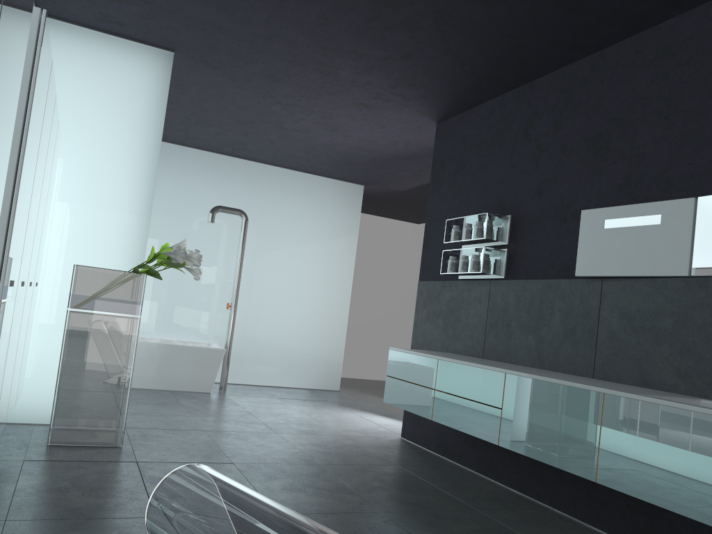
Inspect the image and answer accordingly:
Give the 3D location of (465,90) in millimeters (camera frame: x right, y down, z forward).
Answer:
(1128, -1954, 6349)

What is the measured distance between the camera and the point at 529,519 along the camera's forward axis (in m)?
4.57

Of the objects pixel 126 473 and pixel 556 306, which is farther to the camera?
pixel 556 306

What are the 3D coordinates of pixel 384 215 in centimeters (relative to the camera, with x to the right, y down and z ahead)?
(66, -150, 1436)

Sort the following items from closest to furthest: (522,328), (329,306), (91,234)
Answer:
(522,328) < (91,234) < (329,306)

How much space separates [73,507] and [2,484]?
0.61 metres

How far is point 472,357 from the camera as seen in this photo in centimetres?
597

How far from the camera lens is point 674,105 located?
440cm

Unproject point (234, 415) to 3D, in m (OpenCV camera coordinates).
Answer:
(-1.46, 1.62, 7.41)

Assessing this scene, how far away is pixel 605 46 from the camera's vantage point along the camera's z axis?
199 inches

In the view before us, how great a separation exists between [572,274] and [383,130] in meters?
3.74

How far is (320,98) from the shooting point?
7085mm

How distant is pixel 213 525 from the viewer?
1401 mm

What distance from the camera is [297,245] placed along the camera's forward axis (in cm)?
1079

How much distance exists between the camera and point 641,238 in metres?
4.42

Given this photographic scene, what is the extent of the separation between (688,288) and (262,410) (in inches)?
215

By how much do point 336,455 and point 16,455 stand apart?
2.72 meters

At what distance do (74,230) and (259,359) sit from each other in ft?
16.7

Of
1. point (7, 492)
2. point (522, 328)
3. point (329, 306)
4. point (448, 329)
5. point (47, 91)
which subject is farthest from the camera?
point (329, 306)

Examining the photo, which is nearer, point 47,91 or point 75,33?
point 47,91

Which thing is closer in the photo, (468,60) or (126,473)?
(126,473)

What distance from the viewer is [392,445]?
22.1 ft

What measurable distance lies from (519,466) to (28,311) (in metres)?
4.16
